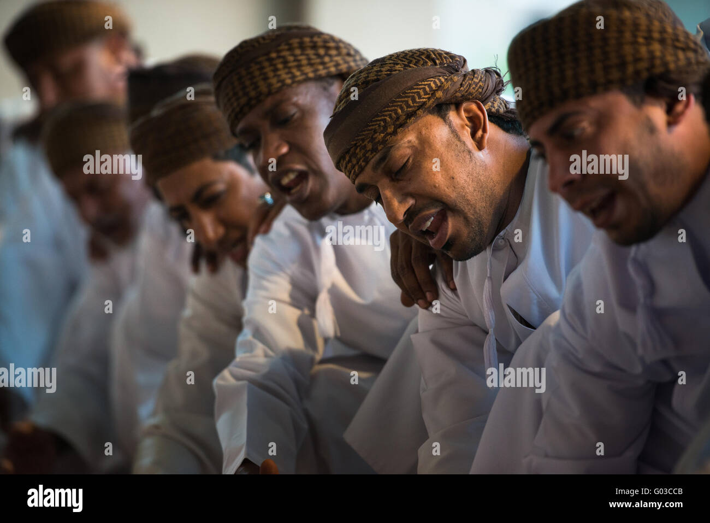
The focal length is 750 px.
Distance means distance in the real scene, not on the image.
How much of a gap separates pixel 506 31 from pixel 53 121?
2087mm

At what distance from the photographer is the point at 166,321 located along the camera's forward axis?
9.79ft

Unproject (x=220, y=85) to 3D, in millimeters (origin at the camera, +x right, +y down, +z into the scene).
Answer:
(-330, -431, 1837)

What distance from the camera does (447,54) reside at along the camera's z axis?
1.46 m

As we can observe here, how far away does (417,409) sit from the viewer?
1.75 meters

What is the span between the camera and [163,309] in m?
2.98

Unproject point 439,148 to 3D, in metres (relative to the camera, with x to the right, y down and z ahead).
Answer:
(0.16, -0.21, 1.38)

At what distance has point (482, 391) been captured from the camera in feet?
5.16

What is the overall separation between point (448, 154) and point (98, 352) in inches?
101

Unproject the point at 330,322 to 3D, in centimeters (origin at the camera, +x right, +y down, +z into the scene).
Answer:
(-7, 17, 203)

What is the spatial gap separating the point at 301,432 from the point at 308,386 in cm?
14

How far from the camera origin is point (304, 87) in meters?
1.80

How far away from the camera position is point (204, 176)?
219 centimetres

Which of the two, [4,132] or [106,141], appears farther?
[4,132]

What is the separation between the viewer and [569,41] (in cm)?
113

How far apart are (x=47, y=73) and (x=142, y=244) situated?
4.34 ft

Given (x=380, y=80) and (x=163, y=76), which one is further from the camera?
(x=163, y=76)

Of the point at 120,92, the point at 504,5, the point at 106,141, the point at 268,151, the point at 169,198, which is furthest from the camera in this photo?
the point at 120,92

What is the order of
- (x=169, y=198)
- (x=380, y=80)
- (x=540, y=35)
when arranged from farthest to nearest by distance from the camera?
(x=169, y=198)
(x=380, y=80)
(x=540, y=35)

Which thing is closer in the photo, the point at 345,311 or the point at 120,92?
the point at 345,311

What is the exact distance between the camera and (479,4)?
281cm

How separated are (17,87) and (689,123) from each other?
5.79 m

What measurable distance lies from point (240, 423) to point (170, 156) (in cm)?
83
